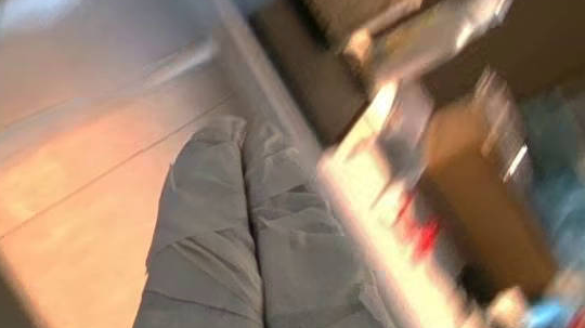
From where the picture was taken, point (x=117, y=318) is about 1653 mm away.
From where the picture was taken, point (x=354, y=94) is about 1180 mm away.
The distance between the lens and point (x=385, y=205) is 1096 mm.
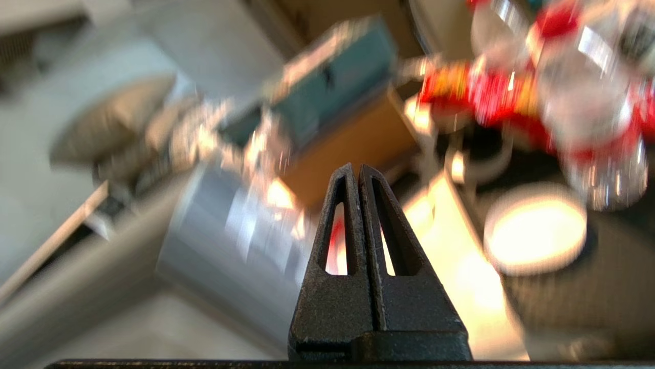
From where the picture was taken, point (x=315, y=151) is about 665 mm away.
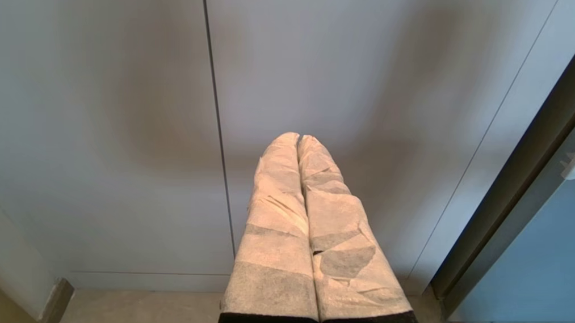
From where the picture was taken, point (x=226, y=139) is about 657 mm away.
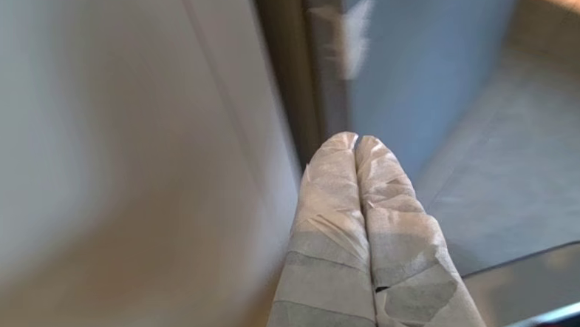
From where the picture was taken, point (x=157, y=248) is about 570 mm away.
